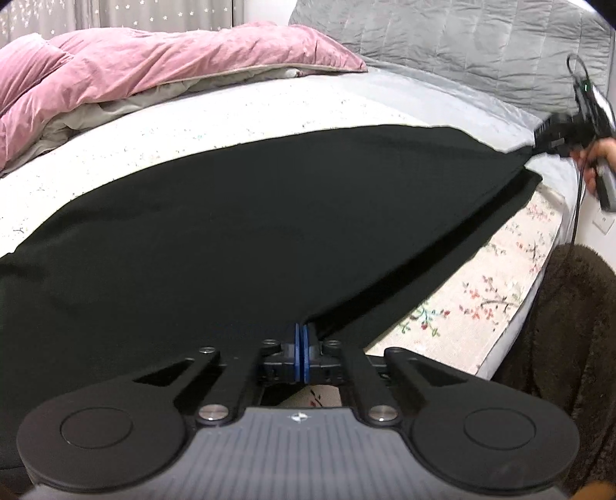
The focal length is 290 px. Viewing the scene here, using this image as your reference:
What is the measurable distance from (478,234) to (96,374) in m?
0.300

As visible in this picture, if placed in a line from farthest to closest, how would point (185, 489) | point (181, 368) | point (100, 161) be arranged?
1. point (100, 161)
2. point (181, 368)
3. point (185, 489)

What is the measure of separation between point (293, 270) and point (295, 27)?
3.345 ft

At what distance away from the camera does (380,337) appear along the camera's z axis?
152 millimetres

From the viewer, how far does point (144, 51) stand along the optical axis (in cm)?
45.3

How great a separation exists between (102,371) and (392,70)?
1.203 m

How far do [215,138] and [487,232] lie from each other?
0.343 metres

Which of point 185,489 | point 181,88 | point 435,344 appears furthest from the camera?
point 181,88

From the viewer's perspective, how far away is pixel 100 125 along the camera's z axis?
476 mm

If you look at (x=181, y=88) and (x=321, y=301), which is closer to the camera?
(x=321, y=301)

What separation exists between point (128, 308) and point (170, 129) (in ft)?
1.172

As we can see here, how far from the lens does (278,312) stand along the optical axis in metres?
0.153

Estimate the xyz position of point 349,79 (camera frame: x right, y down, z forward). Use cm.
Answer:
(12.6, -54.2, 70.4)

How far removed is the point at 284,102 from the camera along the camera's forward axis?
1.595ft

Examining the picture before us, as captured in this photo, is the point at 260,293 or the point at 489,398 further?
the point at 260,293

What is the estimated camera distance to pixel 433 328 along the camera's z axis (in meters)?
0.157

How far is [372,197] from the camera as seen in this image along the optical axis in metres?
0.237

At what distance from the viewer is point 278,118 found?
411mm

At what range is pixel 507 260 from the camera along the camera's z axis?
19.9cm

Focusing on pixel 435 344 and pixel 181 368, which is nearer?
pixel 181 368

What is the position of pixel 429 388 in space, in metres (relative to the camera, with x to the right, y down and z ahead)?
(0.033, 0.034, 0.068)

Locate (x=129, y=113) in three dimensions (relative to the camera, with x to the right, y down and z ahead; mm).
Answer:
(-411, -352, 502)

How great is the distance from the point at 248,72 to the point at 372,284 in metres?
0.713
